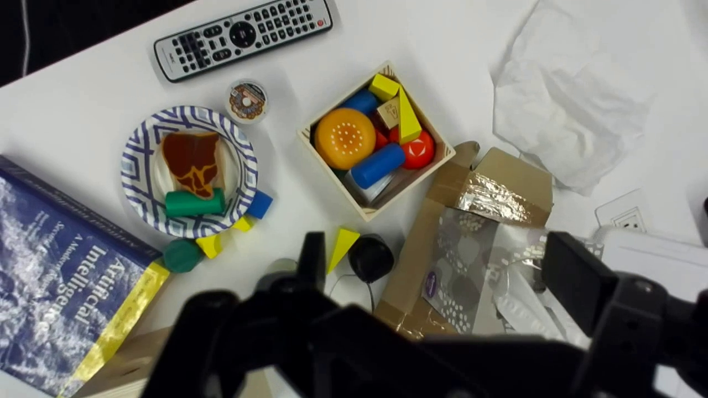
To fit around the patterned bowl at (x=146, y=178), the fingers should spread 149 millimeters.
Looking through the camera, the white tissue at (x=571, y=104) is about 549 millimeters away.
